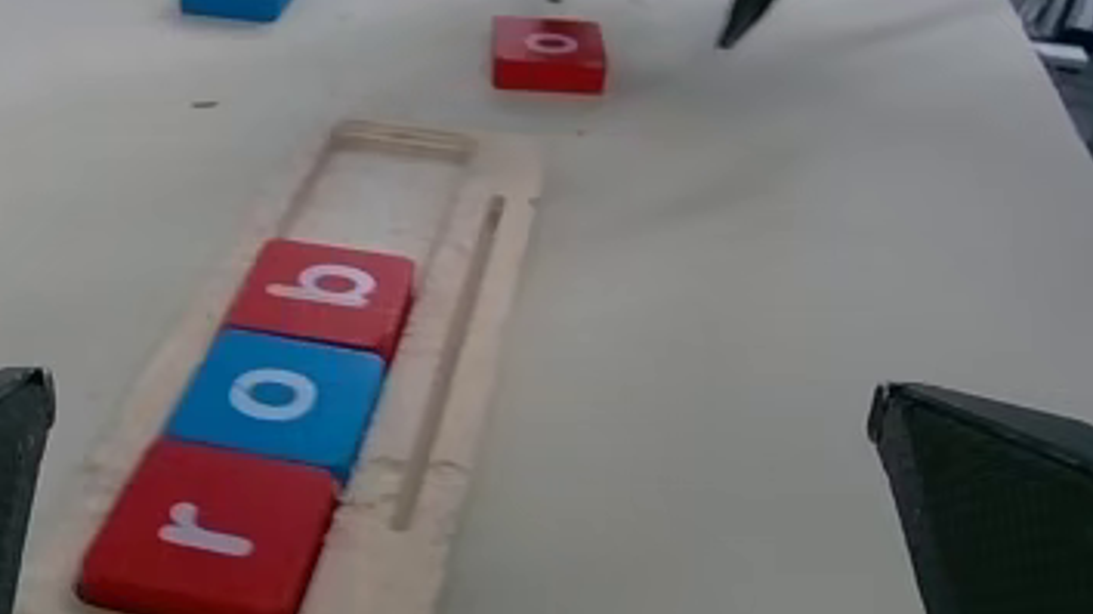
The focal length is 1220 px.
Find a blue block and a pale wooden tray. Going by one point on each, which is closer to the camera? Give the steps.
Blue block: pixel (267, 396), depth ≈ 19.7 cm
Pale wooden tray: pixel (446, 199), depth ≈ 26.7 cm
Compare the depths: 19.7 < 26.7
Answer: blue block
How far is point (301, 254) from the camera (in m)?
0.236
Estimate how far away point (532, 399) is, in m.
0.218
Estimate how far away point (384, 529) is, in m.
0.180
